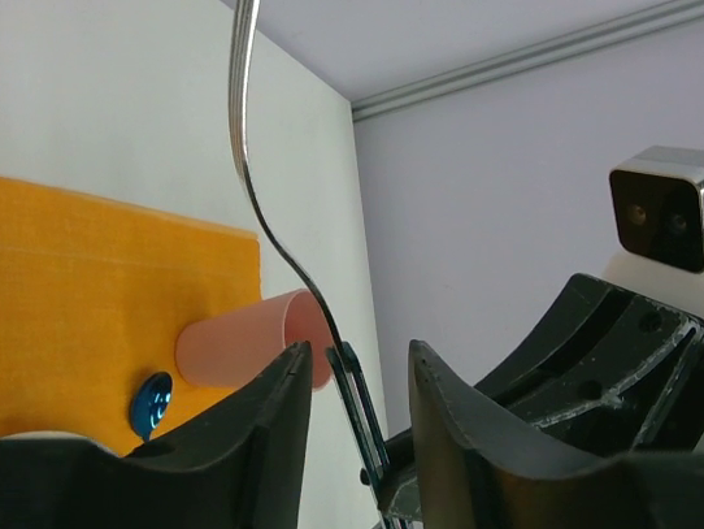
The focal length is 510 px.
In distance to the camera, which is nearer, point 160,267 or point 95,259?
point 95,259

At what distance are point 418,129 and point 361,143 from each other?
0.113 metres

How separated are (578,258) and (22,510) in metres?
0.839

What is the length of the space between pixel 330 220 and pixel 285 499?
2.293 feet

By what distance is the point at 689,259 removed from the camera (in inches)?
7.66

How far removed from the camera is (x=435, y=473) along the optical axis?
0.250ft

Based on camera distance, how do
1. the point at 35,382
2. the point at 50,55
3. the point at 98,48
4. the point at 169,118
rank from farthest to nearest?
the point at 169,118 > the point at 98,48 > the point at 50,55 > the point at 35,382

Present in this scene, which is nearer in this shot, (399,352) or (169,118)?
(169,118)

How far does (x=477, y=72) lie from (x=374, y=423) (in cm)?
81.9

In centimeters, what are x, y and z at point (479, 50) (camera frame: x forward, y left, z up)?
(81.8, -20.4, 34.2)

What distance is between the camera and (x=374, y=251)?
3.065ft

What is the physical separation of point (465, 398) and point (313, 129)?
0.723 meters

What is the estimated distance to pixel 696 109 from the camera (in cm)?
72.8

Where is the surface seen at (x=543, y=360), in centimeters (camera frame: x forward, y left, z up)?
(19.3, -7.3, -3.7)

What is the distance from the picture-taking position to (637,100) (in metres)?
0.762

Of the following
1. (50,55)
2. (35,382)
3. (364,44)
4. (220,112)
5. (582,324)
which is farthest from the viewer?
(364,44)

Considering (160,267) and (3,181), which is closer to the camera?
(3,181)

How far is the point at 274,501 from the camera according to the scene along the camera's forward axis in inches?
3.11

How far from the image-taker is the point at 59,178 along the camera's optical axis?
384mm

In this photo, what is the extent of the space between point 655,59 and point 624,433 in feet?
2.526

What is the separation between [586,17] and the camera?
29.71 inches

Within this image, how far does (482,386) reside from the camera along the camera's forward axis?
0.633ft

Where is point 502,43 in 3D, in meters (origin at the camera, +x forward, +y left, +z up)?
(0.803, -0.236, 0.346)
